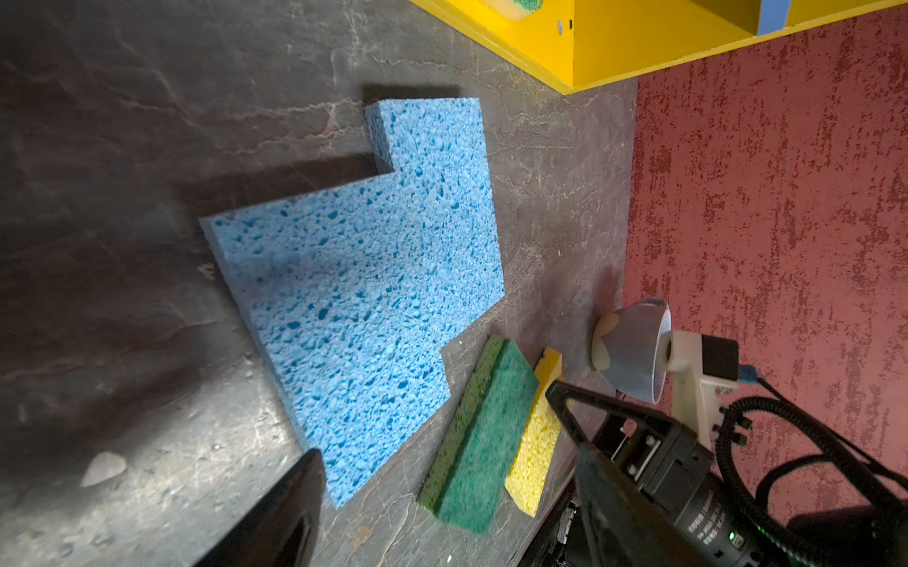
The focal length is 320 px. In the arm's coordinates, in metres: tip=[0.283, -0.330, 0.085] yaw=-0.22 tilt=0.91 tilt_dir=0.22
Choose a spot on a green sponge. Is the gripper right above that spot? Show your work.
Green sponge: at (474, 459)
Where the gripper would land: (337, 400)
Error right in the image: about 0.096 m
Error up in the image: about -0.074 m
Image right, in the arm's axes = (cos(yaw), sin(yaw)) = (cos(-0.22), sin(-0.22)) = (0.976, -0.218)
Image up, in the arm's axes = (-sin(yaw), cos(yaw)) = (0.218, 0.976)
Move = error right * image right + error up * image up = 0.096 * (0.976, -0.218) + (-0.074) * (0.218, 0.976) = (0.078, -0.093) m
Target = tip + move = (0.283, -0.330) + (0.078, -0.093) = (0.361, -0.423) m
Distance to move = sqrt(0.078^2 + (-0.093)^2) = 0.121 m
Lined up (within 0.02 m)? 0.121 >= 0.02, so no
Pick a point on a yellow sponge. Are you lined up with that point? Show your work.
Yellow sponge: at (525, 481)
Where the gripper would land: (337, 400)
Error right in the image: about 0.162 m
Error up in the image: about -0.125 m
Image right, in the arm's axes = (cos(yaw), sin(yaw)) = (cos(-0.22), sin(-0.22)) = (0.976, -0.218)
Image up, in the arm's axes = (-sin(yaw), cos(yaw)) = (0.218, 0.976)
Move = error right * image right + error up * image up = 0.162 * (0.976, -0.218) + (-0.125) * (0.218, 0.976) = (0.131, -0.157) m
Target = tip + move = (0.283, -0.330) + (0.131, -0.157) = (0.414, -0.487) m
Distance to move = sqrt(0.131^2 + (-0.157)^2) = 0.204 m
Lined up (within 0.02 m)? 0.204 >= 0.02, so no
